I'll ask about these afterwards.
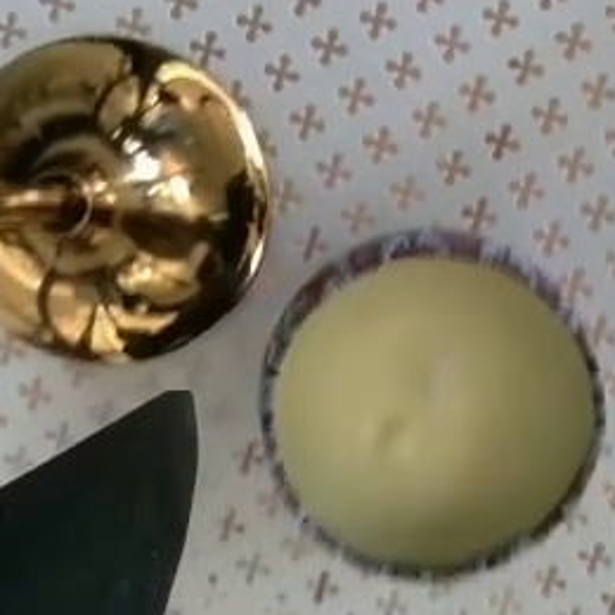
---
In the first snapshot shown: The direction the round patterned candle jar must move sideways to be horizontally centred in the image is left.
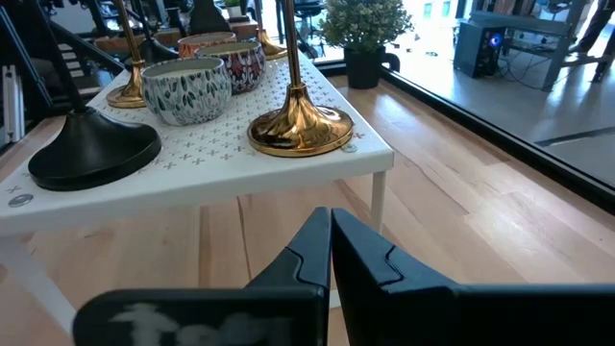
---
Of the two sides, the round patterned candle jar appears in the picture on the left.
